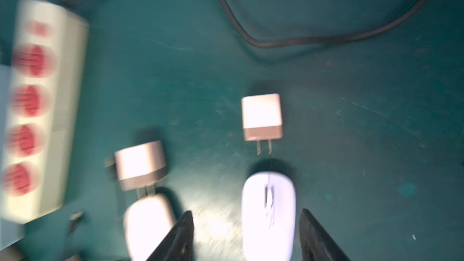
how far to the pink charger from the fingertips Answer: 0.112 m.
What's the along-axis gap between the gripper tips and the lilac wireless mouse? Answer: 0.061 m.
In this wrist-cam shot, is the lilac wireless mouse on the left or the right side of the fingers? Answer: Right.
